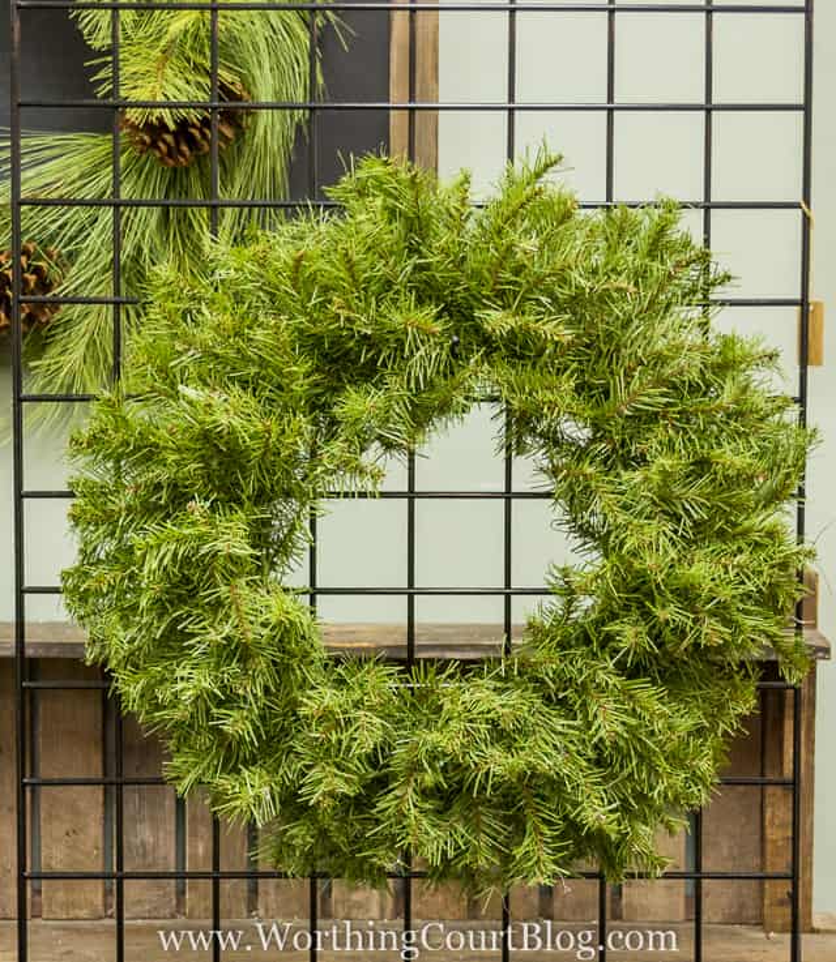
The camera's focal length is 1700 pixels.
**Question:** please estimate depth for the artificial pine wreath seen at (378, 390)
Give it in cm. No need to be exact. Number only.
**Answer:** 128

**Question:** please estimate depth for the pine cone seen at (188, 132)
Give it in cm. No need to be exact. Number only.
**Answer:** 151

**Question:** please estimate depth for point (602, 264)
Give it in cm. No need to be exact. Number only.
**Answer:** 129

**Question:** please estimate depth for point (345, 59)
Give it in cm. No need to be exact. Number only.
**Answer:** 157

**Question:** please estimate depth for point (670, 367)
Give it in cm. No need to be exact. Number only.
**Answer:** 128

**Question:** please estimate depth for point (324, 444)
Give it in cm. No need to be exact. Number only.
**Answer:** 129

